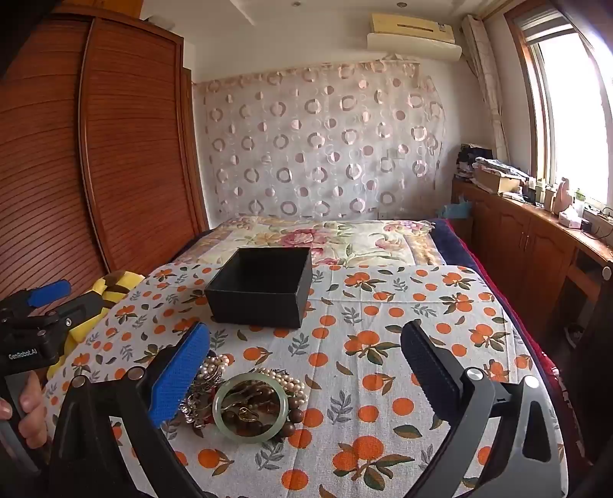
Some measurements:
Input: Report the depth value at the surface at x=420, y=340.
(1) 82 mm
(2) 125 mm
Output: 1
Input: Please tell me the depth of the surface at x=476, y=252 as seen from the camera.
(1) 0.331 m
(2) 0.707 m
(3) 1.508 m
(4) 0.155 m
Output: 3
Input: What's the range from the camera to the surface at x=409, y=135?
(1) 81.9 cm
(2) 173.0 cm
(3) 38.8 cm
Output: 2
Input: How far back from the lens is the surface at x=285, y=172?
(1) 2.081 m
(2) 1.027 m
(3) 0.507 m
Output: 1
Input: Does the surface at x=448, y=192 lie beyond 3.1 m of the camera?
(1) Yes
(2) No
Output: 2
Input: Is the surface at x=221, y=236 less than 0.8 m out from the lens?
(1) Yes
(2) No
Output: 2
